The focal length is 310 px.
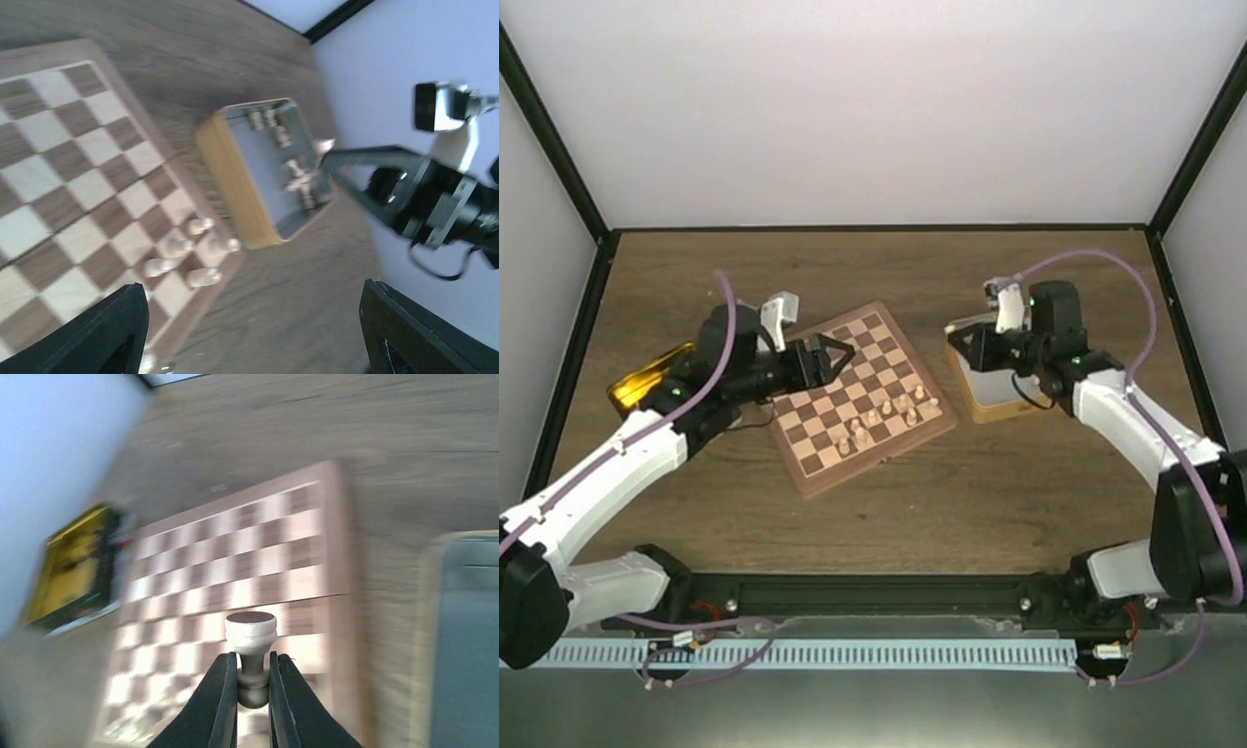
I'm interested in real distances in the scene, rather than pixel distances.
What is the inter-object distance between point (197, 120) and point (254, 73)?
19.1 cm

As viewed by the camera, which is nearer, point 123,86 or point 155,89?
point 123,86

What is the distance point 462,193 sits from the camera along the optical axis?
222mm

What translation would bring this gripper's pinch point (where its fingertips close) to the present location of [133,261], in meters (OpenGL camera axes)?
(-0.105, -0.028, -0.171)

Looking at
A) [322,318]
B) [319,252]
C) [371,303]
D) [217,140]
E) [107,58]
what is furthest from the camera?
[319,252]

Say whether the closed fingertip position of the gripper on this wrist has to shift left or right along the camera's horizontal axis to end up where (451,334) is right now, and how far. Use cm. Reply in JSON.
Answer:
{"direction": "right", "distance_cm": 3.9}

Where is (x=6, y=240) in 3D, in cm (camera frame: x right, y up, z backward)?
(-17.0, -3.5, -20.8)

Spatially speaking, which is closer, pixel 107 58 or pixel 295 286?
pixel 107 58

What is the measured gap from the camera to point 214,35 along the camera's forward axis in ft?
1.617

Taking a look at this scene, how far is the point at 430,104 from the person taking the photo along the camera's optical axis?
9.88 inches

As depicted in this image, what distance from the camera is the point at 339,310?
50.9 cm

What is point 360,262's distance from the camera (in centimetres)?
60.9

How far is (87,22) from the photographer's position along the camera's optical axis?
333 millimetres

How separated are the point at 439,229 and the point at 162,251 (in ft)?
0.778

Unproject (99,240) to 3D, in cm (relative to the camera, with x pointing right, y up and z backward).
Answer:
(-12.7, -4.2, -25.1)

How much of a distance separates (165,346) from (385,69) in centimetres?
71.4

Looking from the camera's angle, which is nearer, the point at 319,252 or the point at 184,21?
the point at 184,21

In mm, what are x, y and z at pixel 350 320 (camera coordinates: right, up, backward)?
(169, -226, -523)

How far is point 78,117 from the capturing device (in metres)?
0.271

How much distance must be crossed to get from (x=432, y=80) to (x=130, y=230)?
67.0 centimetres

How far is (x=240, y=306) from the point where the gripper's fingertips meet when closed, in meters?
0.292

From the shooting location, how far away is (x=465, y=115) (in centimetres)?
23.7

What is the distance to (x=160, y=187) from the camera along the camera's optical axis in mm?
308

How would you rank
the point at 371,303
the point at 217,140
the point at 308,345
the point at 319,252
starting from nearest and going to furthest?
the point at 371,303 < the point at 217,140 < the point at 308,345 < the point at 319,252

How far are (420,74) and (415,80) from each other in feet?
0.042

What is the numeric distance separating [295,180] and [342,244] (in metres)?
0.172

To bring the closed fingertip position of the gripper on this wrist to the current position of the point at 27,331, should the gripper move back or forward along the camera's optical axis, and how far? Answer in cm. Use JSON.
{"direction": "forward", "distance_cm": 10.7}
